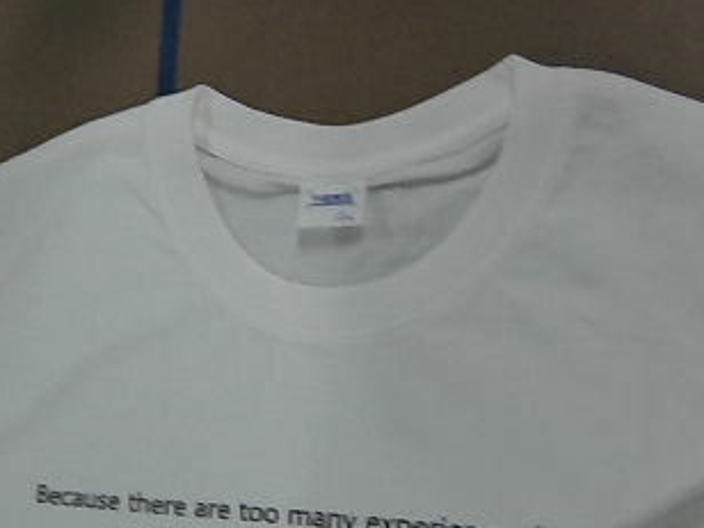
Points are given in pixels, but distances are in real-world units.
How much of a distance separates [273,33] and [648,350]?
22.6 cm

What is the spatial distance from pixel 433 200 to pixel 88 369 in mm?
183

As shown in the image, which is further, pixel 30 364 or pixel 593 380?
pixel 30 364

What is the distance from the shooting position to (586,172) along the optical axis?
1.475ft

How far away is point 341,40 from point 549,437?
20.4 cm

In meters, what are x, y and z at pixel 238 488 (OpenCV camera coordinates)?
(-0.050, 0.100, 0.465)

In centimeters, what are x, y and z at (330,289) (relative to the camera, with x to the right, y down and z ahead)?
(-1.0, 1.1, 47.3)

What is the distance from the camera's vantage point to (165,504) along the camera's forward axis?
1.551 ft

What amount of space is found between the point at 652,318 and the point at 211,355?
0.19 m

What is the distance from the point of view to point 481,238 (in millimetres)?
457

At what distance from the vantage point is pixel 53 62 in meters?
0.54

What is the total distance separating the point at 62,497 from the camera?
48.9 cm

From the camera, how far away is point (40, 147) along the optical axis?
1.750 feet

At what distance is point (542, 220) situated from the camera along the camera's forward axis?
45.1cm

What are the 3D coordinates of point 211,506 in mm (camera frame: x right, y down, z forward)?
(-63, 108, 467)

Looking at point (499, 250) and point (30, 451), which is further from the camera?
point (30, 451)

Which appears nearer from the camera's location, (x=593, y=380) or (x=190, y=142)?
(x=593, y=380)

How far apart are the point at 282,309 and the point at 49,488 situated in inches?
5.60

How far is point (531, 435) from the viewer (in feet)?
1.42

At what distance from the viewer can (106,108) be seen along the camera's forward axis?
0.53 metres

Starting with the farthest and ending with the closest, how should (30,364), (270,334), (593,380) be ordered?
(30,364) → (270,334) → (593,380)

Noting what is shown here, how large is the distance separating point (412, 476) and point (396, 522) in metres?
0.02

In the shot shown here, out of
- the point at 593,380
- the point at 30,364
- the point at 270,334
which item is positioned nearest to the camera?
the point at 593,380
